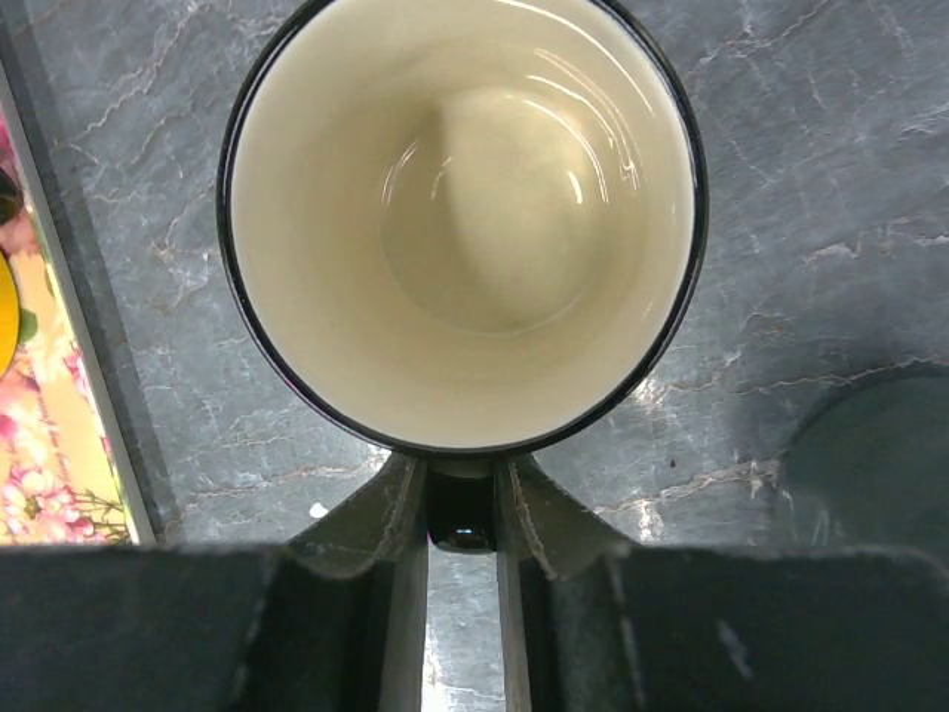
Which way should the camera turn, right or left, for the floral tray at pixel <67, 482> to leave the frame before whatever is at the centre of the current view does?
right

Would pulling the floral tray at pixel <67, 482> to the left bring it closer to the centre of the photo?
no

